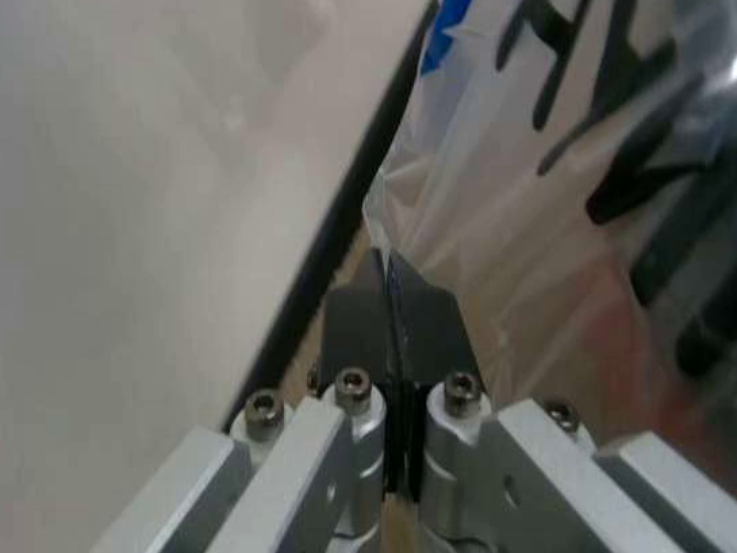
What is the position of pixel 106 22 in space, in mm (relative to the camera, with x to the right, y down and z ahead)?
(-148, -108, 238)

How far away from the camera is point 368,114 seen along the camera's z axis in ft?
1.400

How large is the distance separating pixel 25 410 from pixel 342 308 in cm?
29.9

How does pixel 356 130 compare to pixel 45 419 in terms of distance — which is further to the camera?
pixel 356 130

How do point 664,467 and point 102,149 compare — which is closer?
point 664,467

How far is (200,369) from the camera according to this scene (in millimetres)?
398

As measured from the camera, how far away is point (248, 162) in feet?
1.140

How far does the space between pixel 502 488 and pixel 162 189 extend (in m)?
0.292

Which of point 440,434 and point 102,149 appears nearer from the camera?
point 440,434

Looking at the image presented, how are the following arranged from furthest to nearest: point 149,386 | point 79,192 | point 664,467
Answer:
point 149,386, point 79,192, point 664,467

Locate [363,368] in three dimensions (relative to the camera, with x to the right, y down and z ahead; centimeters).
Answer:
(-0.1, 1.5, 9.7)

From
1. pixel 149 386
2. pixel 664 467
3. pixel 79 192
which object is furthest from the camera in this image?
pixel 149 386

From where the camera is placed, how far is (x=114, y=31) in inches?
9.56

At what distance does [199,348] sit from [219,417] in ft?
0.269

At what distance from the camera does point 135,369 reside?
1.135 feet

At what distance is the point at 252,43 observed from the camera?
231 mm

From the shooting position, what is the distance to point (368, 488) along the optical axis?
0.091 meters

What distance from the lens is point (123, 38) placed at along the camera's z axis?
248 mm

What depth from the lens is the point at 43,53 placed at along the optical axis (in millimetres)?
223

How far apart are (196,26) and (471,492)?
8.54 inches

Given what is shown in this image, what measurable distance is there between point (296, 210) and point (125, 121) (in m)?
0.168

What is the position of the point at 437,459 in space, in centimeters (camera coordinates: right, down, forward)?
(1.4, 2.8, 9.1)

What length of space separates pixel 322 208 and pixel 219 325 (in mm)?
129
